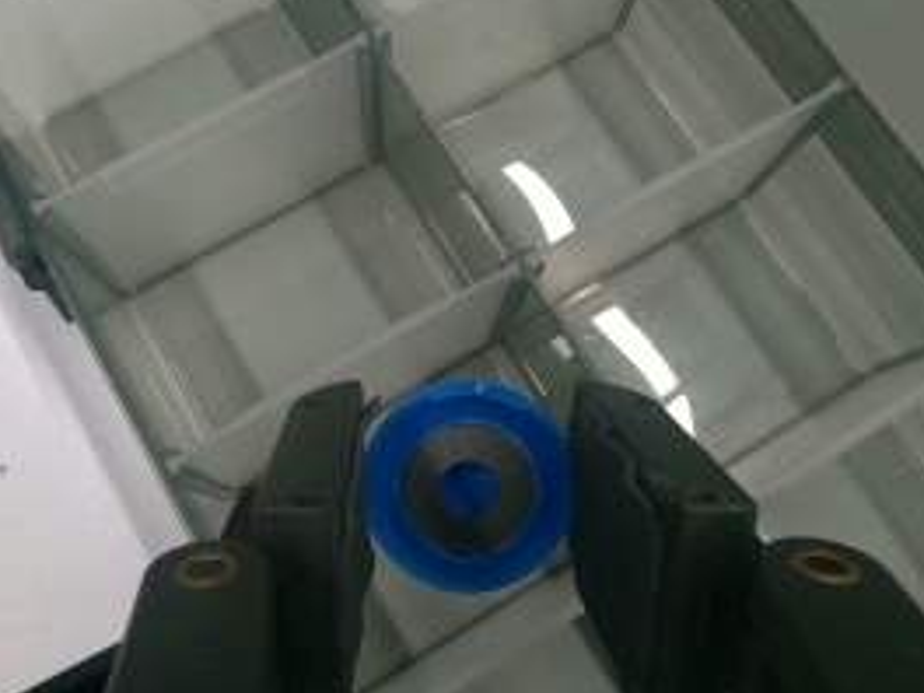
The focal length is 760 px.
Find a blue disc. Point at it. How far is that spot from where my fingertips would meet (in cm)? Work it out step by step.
Where the fingertips would meet: at (461, 439), depth ≈ 11.2 cm
Blue disc: at (467, 453), depth ≈ 8.9 cm
Forward = object depth - fingertip depth = 8.9 - 11.2 = -2.3 cm
Right of the fingertips ≈ -0.1 cm
Down from the fingertips ≈ 0.0 cm
Distance = √(forward² + right² + down²) = √((-2.3)² + (-0.1)² + 0.0²) = 2.3 cm
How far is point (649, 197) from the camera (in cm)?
12.4
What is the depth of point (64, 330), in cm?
16.1
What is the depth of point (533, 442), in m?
0.091
